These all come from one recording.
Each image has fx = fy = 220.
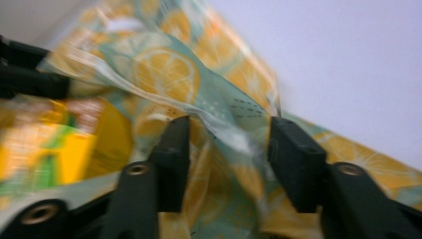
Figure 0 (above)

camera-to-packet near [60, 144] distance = 11.8 cm
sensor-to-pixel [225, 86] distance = 13.8 cm
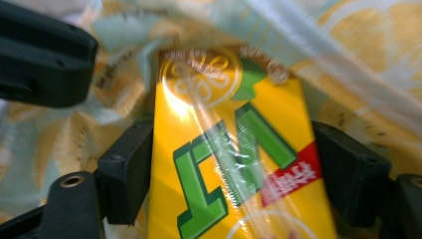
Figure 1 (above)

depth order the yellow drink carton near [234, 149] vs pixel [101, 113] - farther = Pixel [101, 113]
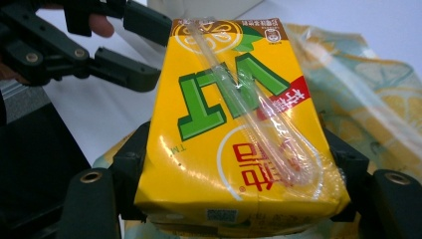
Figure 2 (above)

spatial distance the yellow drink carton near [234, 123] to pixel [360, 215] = 5.0 cm
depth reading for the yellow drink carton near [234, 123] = 7.1 cm
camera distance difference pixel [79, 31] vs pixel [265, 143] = 11.7 cm
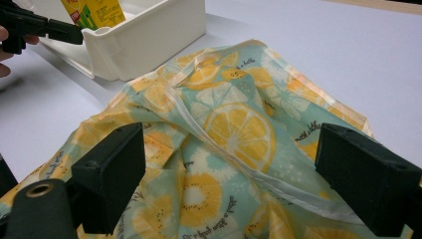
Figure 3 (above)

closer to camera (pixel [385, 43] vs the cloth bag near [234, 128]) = The cloth bag near [234, 128]
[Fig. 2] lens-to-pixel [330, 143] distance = 7.2 cm
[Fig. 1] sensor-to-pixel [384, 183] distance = 6.3 cm
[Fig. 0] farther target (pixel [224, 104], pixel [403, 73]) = Pixel [403, 73]
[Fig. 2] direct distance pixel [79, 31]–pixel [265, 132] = 19.2 cm
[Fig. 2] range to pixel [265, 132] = 6.9 cm
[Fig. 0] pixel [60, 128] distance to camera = 12.1 cm
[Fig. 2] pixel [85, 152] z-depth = 21.0 cm
